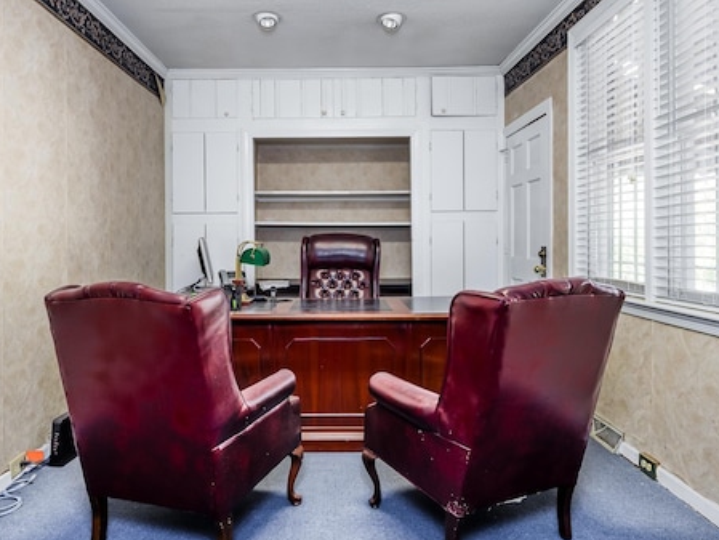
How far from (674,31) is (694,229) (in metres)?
0.92

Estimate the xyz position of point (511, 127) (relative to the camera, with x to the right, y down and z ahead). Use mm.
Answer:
(1298, -1227, 4096)

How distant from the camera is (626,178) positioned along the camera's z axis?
8.54ft

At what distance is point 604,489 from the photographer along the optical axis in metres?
2.23

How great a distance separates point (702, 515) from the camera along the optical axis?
79.7 inches

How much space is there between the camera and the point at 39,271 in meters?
2.45

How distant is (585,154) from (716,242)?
1.19 metres

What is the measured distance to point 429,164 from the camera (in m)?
4.28

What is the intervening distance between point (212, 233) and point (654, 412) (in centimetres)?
352

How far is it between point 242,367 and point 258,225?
7.12 feet

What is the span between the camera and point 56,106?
2.59 metres

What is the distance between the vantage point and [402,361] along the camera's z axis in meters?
2.53

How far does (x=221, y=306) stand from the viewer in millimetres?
1454

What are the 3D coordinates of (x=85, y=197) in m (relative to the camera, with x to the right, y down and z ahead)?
(-1.71, -0.45, 2.91)

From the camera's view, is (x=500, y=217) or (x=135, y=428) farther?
(x=500, y=217)

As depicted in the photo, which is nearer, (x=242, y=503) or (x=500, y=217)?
(x=242, y=503)

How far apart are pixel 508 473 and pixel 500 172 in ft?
10.6

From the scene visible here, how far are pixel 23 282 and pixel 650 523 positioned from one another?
3002mm

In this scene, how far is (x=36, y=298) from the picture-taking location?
2.42m

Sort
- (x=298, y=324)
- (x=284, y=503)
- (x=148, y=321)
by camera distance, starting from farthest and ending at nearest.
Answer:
(x=298, y=324), (x=284, y=503), (x=148, y=321)

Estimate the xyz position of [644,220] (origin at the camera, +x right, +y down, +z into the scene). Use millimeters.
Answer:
(1413, -250, 2416)

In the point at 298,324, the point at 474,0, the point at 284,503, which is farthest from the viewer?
the point at 474,0
